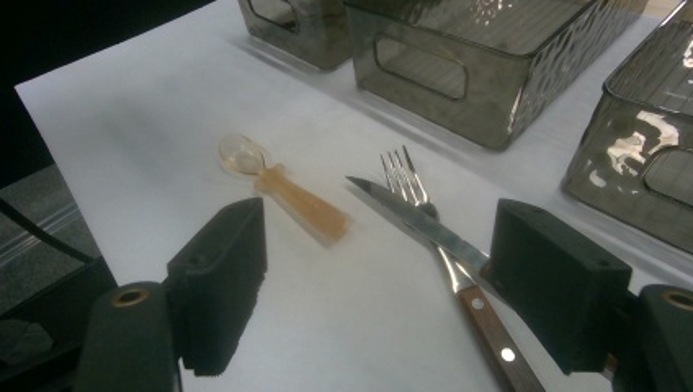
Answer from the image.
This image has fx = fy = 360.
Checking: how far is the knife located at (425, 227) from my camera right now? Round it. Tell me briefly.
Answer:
About 9 inches.
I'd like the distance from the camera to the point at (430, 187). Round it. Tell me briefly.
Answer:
Looks like 10 inches.
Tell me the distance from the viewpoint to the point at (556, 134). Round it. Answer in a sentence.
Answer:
Its depth is about 10 inches.
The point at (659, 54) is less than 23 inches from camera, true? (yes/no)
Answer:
Yes.
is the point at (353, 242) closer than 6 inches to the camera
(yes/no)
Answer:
No.
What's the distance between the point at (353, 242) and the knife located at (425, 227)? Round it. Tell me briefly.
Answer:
2 inches or so.
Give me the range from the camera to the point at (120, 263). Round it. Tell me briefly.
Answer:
Looks like 9 inches.
